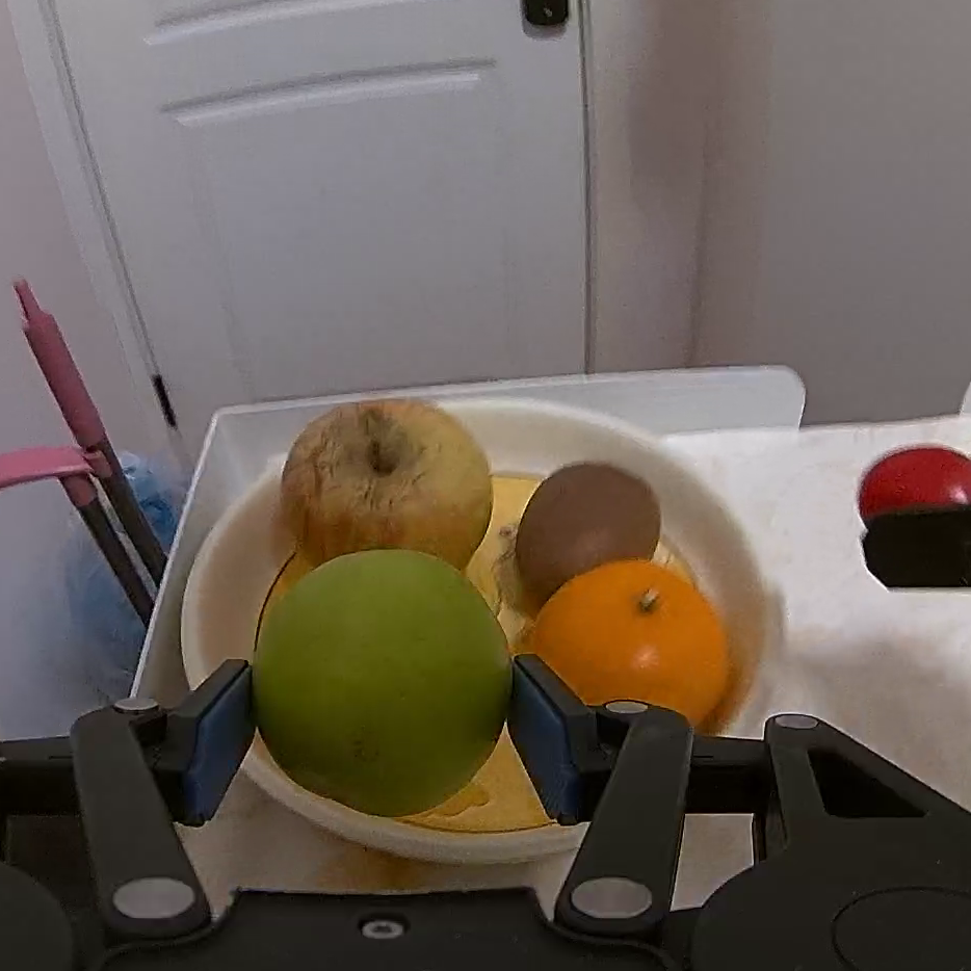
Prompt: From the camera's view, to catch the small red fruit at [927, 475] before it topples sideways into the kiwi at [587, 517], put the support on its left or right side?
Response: Left.

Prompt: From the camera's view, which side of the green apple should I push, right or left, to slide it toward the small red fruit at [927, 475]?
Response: Left.

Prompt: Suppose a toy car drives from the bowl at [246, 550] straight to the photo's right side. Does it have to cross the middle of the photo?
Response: Yes.

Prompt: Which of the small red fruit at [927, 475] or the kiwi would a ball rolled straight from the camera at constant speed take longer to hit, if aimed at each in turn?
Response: The kiwi.

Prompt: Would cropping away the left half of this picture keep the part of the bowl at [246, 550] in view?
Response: No.

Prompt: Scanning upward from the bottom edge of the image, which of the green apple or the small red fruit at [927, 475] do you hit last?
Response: The small red fruit.

